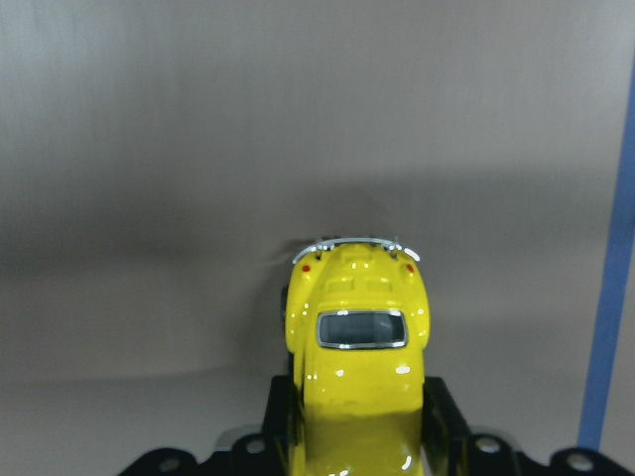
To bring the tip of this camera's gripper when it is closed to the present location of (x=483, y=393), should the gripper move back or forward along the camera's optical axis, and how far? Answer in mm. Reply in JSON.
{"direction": "forward", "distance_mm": 20}

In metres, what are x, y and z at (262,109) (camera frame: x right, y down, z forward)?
(-0.019, -0.041, 0.148)

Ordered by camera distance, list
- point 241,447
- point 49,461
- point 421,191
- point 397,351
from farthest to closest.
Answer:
point 49,461
point 421,191
point 397,351
point 241,447

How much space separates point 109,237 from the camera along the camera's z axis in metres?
0.16

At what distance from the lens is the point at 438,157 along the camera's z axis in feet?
0.51

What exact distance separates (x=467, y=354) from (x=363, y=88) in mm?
106

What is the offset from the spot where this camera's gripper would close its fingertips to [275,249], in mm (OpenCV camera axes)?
(-28, -54, 0)

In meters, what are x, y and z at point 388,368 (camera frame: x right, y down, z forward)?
(0.019, 0.037, 0.129)

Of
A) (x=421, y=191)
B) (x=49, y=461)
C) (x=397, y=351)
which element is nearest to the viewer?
(x=397, y=351)

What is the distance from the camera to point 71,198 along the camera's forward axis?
0.501ft

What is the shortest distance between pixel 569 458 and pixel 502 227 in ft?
0.26

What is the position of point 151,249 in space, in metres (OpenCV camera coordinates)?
(-0.059, 0.004, 0.158)

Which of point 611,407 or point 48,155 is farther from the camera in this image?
point 611,407

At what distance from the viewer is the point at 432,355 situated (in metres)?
0.17

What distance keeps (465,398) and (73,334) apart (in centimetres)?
14.9

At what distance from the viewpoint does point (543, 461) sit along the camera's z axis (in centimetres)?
10.4

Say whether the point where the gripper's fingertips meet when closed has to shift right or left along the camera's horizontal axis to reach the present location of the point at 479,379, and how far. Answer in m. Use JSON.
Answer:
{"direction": "right", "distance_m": 0.050}

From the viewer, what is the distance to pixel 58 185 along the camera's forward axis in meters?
0.15

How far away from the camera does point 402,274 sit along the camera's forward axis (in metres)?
0.14

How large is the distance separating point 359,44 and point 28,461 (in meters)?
0.20

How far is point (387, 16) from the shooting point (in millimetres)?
143

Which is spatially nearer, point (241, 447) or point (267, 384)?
point (241, 447)

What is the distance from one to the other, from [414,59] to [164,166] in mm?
88

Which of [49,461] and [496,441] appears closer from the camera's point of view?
[496,441]

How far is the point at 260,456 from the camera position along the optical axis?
10.7cm

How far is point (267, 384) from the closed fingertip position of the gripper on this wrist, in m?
0.04

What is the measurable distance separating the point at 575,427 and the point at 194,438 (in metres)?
0.15
